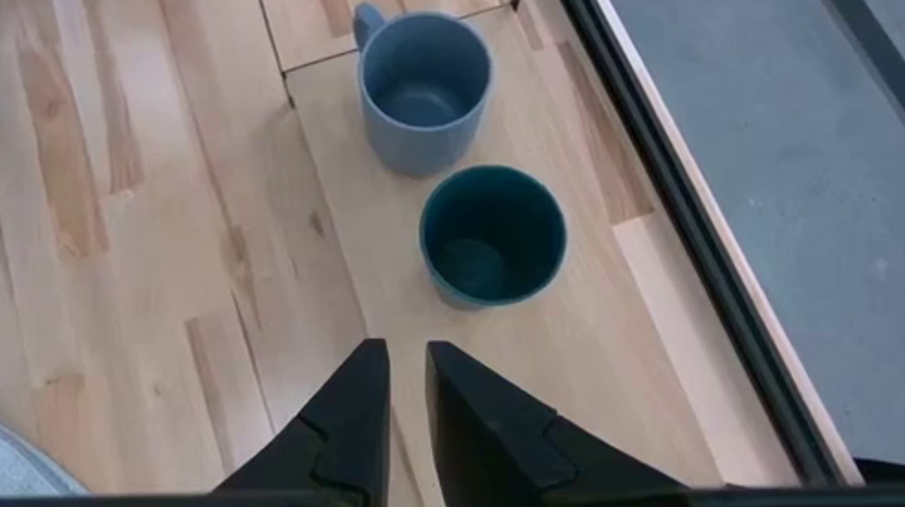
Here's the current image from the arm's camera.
(1) From the camera's point of view, which way should the gripper move to reach the dark teal tapered cup, right or left? Answer in JSON.
Solution: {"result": "right"}
(2) Which of the grey-blue mug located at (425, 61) or the dark teal tapered cup would a wiper moving upward from the image's bottom border reach sooner? Answer in JSON.
Solution: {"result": "the dark teal tapered cup"}
